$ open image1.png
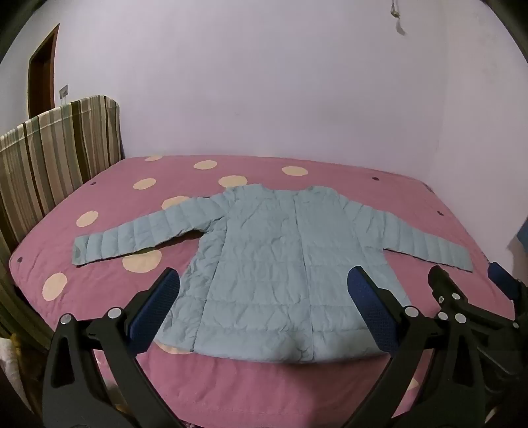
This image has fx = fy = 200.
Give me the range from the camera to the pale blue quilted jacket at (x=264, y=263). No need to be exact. about 43cm
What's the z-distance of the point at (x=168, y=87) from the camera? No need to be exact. about 84cm
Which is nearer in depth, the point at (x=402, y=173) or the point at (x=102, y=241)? the point at (x=102, y=241)
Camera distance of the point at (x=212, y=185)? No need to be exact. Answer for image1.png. about 74cm
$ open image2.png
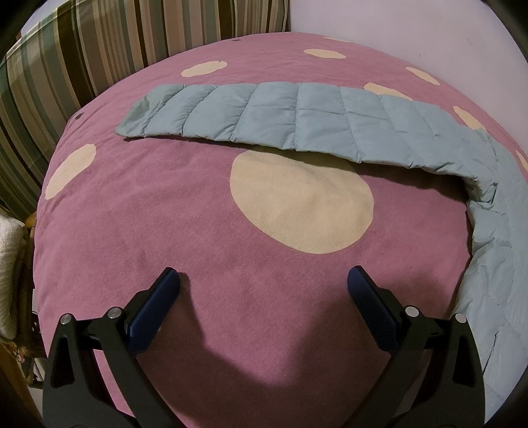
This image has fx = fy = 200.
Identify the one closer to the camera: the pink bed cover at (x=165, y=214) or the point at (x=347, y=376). the point at (x=347, y=376)
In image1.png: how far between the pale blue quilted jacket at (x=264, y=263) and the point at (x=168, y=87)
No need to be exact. about 101cm
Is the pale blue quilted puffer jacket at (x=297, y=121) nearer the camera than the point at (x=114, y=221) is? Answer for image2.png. no
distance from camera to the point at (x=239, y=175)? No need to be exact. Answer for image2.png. about 15cm
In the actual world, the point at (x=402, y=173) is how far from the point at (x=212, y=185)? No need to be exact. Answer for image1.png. about 97cm
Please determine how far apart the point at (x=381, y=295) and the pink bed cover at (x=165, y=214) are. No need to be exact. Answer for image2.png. about 14cm
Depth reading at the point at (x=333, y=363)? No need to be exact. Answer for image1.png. about 25cm
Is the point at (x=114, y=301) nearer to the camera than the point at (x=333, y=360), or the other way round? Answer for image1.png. the point at (x=333, y=360)
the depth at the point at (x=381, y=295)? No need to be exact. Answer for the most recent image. about 7cm
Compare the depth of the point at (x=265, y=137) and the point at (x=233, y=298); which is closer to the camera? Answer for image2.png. the point at (x=233, y=298)
